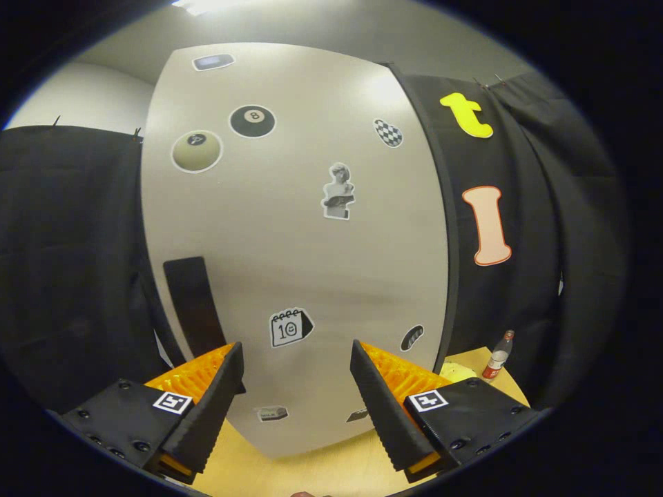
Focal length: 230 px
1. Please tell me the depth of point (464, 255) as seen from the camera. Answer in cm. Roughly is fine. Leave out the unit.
66
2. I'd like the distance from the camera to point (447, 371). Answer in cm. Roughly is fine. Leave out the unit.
53
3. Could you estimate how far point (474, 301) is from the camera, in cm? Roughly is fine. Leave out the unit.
66
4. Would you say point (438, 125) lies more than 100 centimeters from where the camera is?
no
